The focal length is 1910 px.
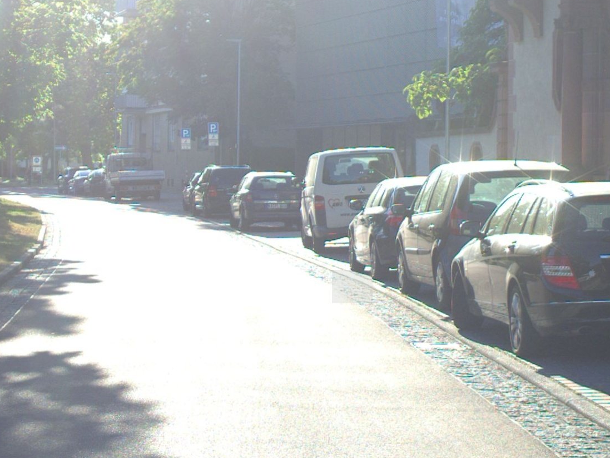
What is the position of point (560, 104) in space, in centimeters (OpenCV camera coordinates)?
(508, -245, 3793)

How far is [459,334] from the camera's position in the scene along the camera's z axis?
60.2ft

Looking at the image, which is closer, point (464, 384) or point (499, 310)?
point (464, 384)

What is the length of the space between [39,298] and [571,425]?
10927 mm

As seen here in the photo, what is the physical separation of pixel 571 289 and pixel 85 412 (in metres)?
4.76

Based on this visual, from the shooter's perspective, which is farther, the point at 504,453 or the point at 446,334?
the point at 446,334

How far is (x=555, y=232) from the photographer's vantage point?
15697 mm

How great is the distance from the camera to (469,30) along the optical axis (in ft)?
189

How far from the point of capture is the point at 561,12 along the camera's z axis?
37.9 metres

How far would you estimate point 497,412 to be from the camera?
1234cm

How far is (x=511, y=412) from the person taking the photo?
40.9 ft

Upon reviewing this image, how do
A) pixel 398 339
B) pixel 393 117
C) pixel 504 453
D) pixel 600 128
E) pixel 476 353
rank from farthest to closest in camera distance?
1. pixel 393 117
2. pixel 600 128
3. pixel 398 339
4. pixel 476 353
5. pixel 504 453

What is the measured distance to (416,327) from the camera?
1908 centimetres

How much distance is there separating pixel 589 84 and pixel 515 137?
13012mm

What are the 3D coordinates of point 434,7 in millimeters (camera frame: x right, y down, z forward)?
(4889, -8289, 71768)

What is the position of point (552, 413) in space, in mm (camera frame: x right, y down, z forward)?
(1621, 1198, 12557)

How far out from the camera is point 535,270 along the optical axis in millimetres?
15090

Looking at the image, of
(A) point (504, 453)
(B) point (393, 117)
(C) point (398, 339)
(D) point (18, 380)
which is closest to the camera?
(A) point (504, 453)

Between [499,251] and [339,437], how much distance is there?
6.62 m

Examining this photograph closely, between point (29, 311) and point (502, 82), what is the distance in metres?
29.4

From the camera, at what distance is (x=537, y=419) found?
12.2 meters

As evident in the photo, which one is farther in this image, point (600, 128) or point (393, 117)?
point (393, 117)

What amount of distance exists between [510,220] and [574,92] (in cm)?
1991
